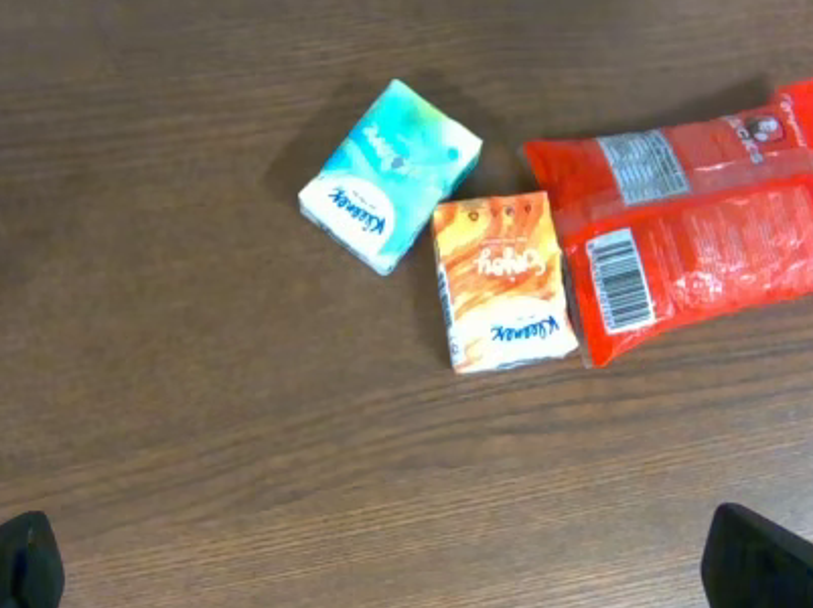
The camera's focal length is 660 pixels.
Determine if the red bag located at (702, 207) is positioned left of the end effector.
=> no
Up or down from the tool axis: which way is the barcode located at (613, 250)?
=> down
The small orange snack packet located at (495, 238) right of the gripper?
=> yes
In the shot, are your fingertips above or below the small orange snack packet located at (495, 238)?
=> below
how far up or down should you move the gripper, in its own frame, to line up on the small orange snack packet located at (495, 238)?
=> down: 2.7 cm
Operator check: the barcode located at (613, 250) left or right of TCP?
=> right
